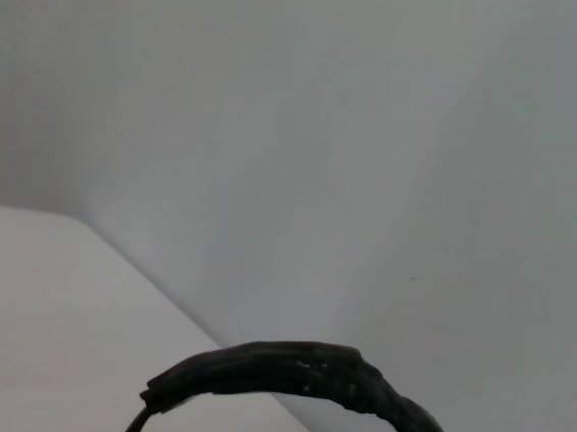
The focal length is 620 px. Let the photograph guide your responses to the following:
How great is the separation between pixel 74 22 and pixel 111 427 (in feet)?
1.821

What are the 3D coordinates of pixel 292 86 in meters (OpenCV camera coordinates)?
(0.004, -0.119, 0.574)

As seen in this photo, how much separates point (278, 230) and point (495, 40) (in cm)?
24.5

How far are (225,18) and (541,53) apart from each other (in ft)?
1.049

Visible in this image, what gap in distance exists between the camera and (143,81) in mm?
707

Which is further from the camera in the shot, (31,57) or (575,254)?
(31,57)

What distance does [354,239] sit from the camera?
1.717 feet

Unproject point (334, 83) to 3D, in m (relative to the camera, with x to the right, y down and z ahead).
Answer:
(0.040, -0.116, 0.544)

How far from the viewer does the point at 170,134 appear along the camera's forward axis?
677 mm

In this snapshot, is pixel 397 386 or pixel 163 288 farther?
pixel 163 288

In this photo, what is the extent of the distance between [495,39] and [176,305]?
40.2cm

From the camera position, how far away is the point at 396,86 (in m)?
0.506

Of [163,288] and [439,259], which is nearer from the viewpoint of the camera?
[439,259]

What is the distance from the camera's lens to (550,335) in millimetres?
420

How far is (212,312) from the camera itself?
62.0 cm

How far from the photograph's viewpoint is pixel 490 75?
459 millimetres

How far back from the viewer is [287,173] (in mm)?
572

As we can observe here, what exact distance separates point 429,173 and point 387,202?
0.042m

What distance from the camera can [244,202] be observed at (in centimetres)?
60.5

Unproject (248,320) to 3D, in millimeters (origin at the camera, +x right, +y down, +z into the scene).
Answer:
(-38, 100, 590)

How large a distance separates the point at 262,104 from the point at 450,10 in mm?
195
